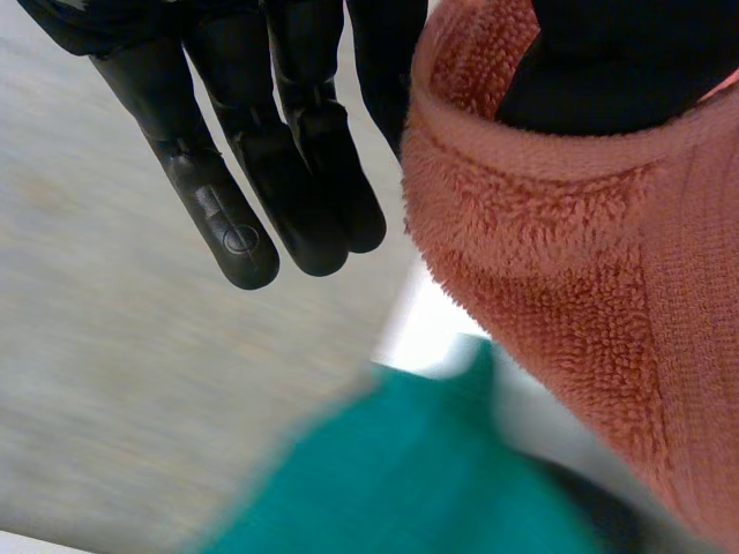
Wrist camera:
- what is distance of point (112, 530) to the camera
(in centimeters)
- about 48.5 cm
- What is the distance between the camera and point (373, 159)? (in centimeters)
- about 56.0 cm
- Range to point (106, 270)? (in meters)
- about 0.474 m
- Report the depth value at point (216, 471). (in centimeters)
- about 51.6 cm
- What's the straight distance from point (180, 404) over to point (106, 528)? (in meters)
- about 0.149 m
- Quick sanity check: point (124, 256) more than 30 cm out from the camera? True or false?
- true
